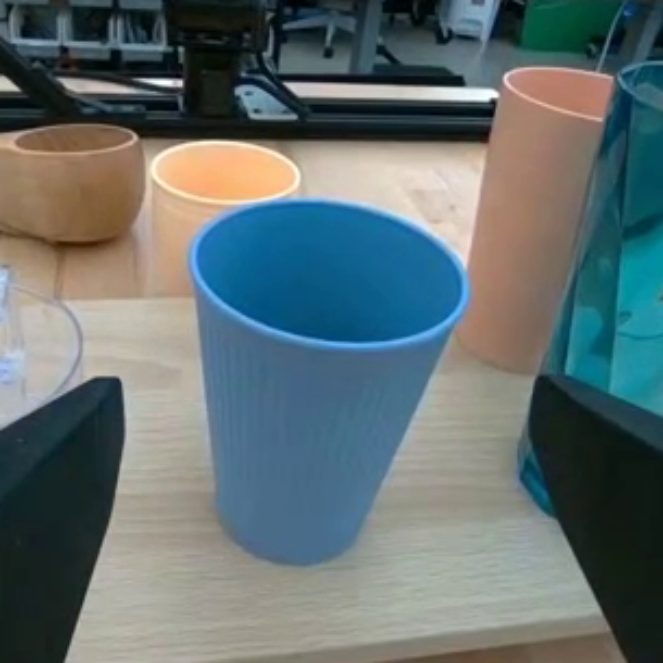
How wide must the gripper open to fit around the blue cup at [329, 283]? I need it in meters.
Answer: Roughly 0.07 meters.
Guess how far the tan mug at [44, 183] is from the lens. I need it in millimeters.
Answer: Roughly 460 millimeters.
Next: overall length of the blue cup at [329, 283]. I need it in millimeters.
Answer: Roughly 114 millimeters.
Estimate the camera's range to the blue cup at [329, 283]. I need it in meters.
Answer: Roughly 0.25 meters.
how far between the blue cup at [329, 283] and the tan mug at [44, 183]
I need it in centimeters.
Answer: Roughly 28 centimeters.
